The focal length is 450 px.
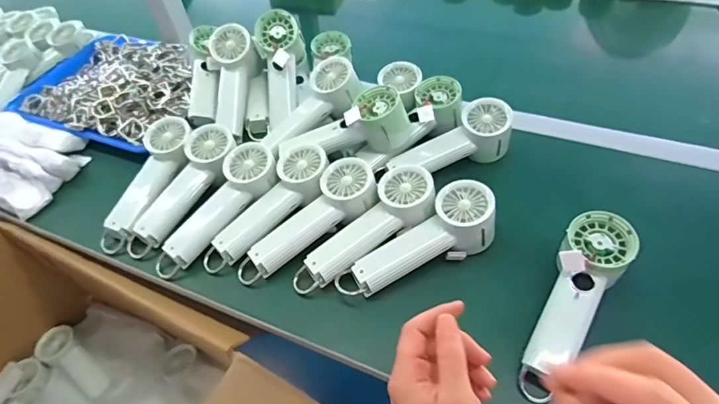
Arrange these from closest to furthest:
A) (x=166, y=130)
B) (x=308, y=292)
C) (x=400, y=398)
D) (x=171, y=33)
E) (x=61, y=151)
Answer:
(x=400, y=398) < (x=308, y=292) < (x=166, y=130) < (x=61, y=151) < (x=171, y=33)

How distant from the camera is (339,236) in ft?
1.669

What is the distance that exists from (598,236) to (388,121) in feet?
0.886

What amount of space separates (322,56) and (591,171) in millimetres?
441

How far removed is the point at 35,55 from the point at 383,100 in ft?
2.302

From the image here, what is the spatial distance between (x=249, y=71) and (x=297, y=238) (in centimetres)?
31.3

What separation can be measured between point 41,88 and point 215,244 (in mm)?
543

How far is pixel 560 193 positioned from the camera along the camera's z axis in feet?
2.035

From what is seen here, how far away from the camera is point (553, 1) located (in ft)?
3.236

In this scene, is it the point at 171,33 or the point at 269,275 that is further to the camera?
the point at 171,33

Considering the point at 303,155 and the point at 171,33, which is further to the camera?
the point at 171,33

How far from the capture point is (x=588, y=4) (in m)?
0.972

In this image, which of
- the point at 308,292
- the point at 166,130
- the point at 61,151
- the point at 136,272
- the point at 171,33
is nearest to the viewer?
the point at 308,292

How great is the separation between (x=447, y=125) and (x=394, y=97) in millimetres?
105

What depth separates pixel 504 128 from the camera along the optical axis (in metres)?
0.570

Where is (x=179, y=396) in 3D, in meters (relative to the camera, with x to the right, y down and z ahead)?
(-0.283, 0.305, 0.700)

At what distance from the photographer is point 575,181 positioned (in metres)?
0.613

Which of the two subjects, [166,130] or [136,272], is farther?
[166,130]

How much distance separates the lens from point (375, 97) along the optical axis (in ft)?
1.919

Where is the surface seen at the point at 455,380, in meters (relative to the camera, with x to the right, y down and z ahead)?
(0.072, 0.134, 0.335)

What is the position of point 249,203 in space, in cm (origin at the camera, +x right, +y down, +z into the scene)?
(-13.9, 0.2, 56.2)

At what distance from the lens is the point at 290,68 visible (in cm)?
66.8

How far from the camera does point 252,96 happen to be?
2.300 ft
